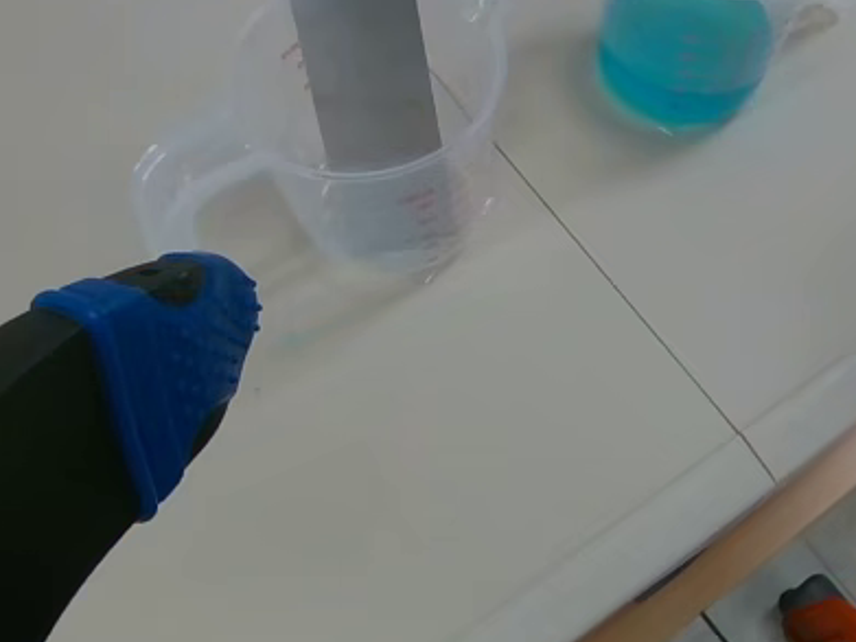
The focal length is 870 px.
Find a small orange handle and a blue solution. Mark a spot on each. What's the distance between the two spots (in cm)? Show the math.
Small orange handle: at (822, 627), depth ≈ 49.0 cm
Blue solution: at (686, 53), depth ≈ 34.7 cm
Gap across the image ≈ 31.2 cm
Depth gap = 49.0 − 34.7 = 14.3 cm
Total distance = √(gap across the image² + depth gap²) = √(31.2² + 14.3²) = 34.3 cm
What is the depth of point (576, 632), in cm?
28.0
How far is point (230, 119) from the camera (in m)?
0.28
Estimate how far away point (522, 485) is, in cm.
30.3
